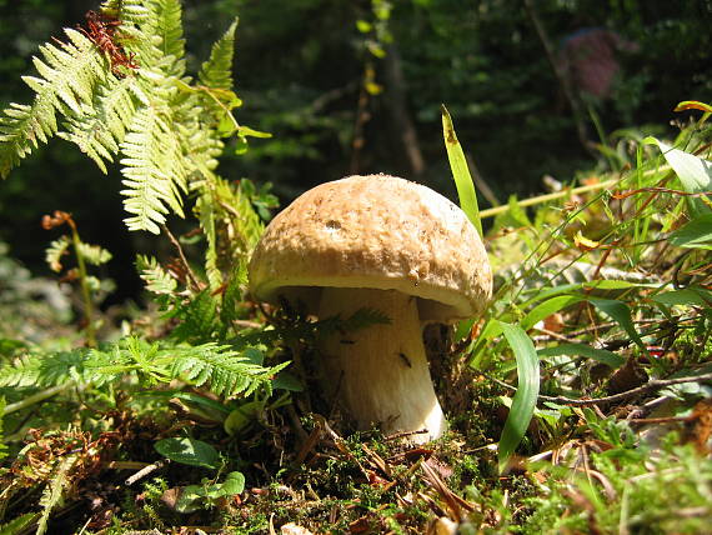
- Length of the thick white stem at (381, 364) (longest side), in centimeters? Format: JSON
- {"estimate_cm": 7.2}
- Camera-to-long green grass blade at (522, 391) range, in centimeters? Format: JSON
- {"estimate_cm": 22.7}
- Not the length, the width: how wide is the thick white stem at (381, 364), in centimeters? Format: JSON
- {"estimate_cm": 4.5}
